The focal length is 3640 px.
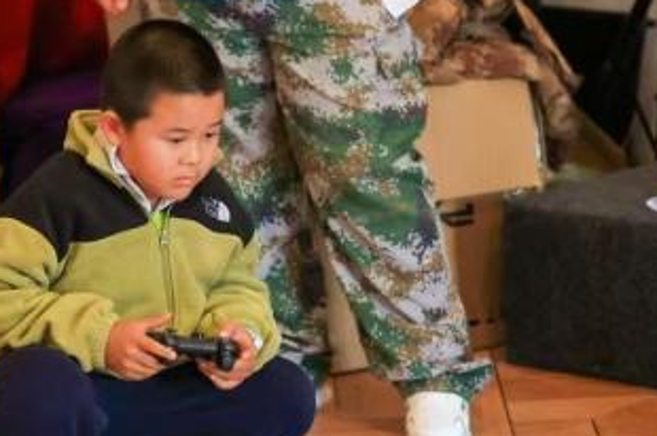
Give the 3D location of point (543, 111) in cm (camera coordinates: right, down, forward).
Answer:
(37, -19, 634)

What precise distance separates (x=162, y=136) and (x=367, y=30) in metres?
0.95

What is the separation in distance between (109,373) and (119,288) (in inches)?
4.1

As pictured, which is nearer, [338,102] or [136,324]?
[136,324]

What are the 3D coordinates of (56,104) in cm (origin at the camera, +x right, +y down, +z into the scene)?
(-47, -20, 635)

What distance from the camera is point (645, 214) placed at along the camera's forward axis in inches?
227

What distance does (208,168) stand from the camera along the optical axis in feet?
14.3

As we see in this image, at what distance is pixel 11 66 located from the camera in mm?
6459

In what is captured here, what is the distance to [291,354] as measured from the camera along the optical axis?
569 centimetres

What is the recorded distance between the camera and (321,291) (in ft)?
18.9

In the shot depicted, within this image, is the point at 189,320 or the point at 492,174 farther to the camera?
the point at 492,174

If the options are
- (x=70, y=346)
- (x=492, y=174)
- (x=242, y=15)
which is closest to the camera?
(x=70, y=346)

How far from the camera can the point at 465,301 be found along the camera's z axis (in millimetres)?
6209

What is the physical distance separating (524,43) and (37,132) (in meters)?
0.88

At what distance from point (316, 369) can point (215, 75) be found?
5.07 ft

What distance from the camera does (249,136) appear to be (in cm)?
535

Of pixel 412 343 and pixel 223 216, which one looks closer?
pixel 223 216

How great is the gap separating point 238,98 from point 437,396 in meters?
0.52

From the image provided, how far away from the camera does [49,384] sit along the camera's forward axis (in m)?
4.17

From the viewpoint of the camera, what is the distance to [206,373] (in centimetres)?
439

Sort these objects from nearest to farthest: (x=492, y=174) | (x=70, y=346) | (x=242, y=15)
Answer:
(x=70, y=346) → (x=242, y=15) → (x=492, y=174)

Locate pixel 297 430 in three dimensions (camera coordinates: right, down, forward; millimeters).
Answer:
(-39, 268, 4567)

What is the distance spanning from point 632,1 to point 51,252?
348 centimetres
